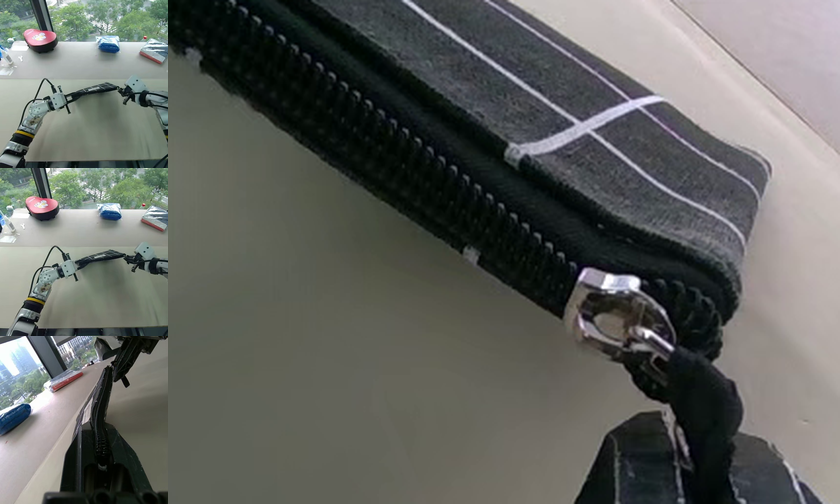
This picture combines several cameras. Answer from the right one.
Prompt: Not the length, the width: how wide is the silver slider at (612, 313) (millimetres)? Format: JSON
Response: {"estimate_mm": 13}

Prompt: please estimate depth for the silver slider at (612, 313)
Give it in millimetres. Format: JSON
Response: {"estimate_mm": 89}

